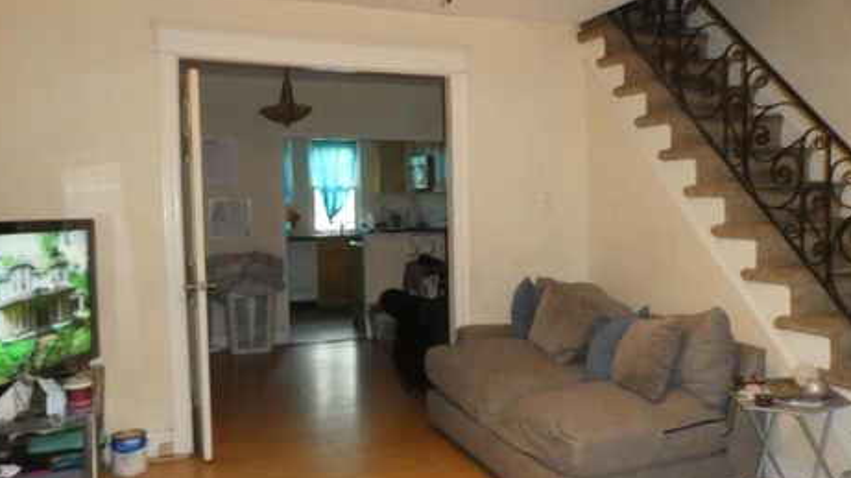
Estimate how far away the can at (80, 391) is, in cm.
298.5
